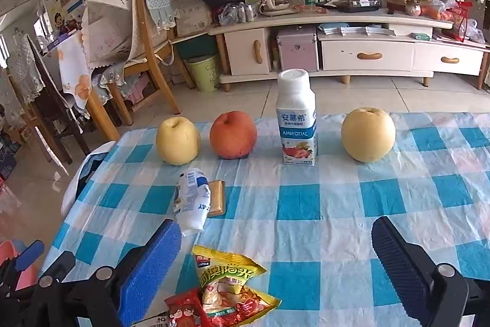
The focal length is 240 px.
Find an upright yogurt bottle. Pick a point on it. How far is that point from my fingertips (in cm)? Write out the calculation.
Where the fingertips would meet: at (280, 220), depth ≈ 12.9 cm
Upright yogurt bottle: at (297, 125), depth ≈ 31.4 cm
Forward = object depth − fingertip depth = 31.4 − 12.9 = 18.5 cm
Right of the fingertips ≈ 2.3 cm
Down from the fingertips ≈ -7.3 cm
Total distance = √(forward² + right² + down²) = √(18.5² + 2.3² + (-7.3)²) = 20.0 cm
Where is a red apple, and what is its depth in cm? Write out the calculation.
Pixel: (234, 135)
Edge pixels: (209, 141), (256, 130)
Apparent span = √((256 − 209)² + (141 − 130)²) = 48 px
Real span ≈ 7.7 cm
Depth = focal length × real span ÷ apparent span = 240 × 7.7 ÷ 48 = 38.5 cm
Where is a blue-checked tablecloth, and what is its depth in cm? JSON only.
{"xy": [454, 176], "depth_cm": 29.4}
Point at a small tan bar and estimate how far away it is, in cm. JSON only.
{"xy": [217, 197], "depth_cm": 32.7}
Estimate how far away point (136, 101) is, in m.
1.634
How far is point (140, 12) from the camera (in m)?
0.991
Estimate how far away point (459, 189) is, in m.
0.276
